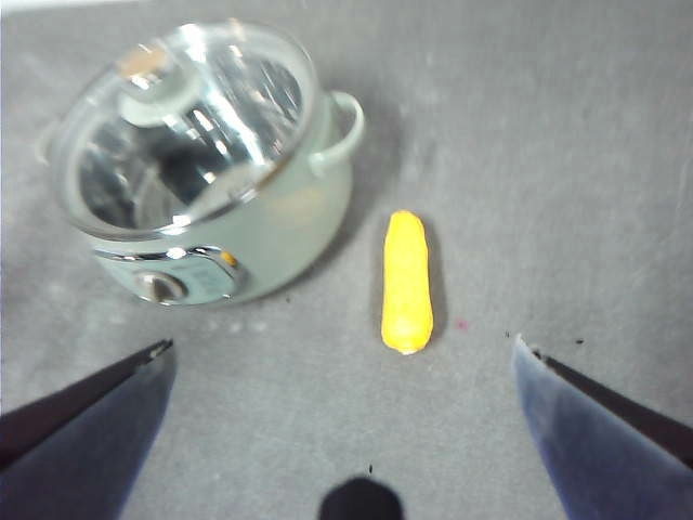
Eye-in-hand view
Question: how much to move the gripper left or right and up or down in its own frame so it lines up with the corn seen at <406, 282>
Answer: 0.041 meters to the right and 0.090 meters down

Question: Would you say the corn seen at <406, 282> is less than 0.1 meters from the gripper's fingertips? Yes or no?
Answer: no

